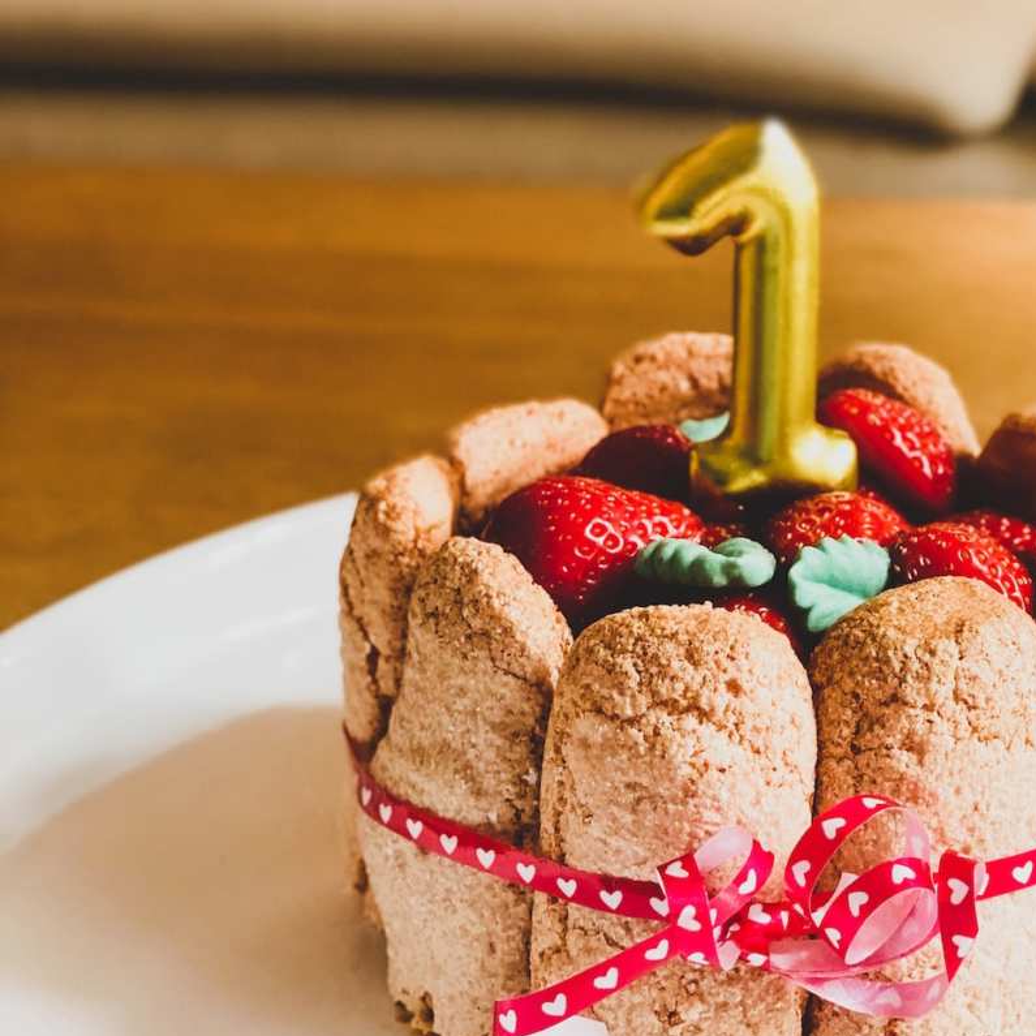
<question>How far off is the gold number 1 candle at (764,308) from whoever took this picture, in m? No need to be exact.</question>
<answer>approx. 0.45 m</answer>
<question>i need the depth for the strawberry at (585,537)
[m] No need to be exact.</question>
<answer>approx. 0.45 m</answer>
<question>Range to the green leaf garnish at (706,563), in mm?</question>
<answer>approx. 437 mm</answer>
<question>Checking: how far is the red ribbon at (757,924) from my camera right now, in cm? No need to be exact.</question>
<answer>approx. 42 cm</answer>
